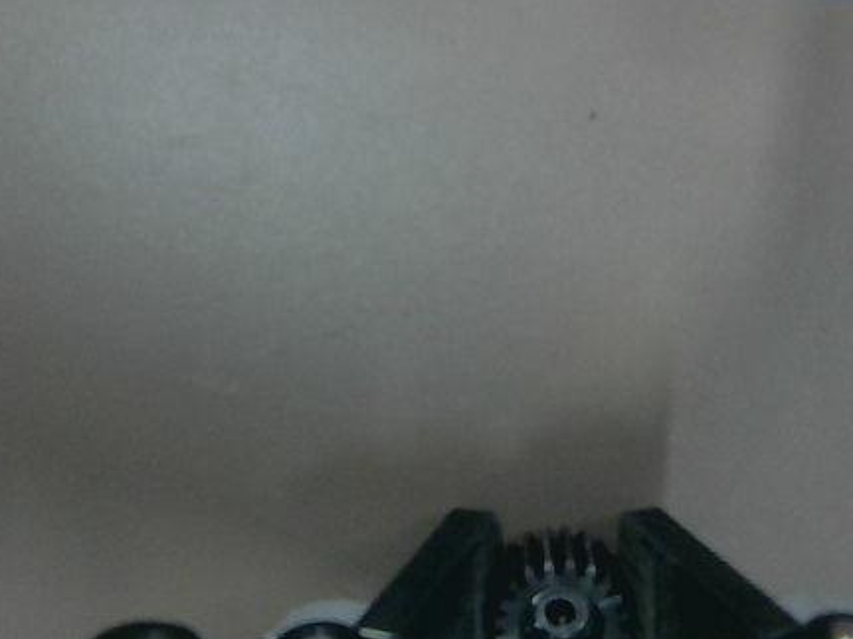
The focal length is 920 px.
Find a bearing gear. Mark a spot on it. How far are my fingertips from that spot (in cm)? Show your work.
Where the fingertips would meet: pixel (553, 549), depth ≈ 16.0 cm
Bearing gear: pixel (563, 618), depth ≈ 14.6 cm
Forward = object depth - fingertip depth = 14.6 - 16.0 = -1.4 cm
Right of the fingertips ≈ 0.1 cm
Down from the fingertips ≈ 0.6 cm
Total distance = sqrt(forward^2 + right^2 + down^2) = sqrt((-1.4)^2 + 0.1^2 + 0.6^2) = 1.5 cm
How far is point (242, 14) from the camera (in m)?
0.15
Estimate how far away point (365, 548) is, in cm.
16.3
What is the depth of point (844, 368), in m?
0.16
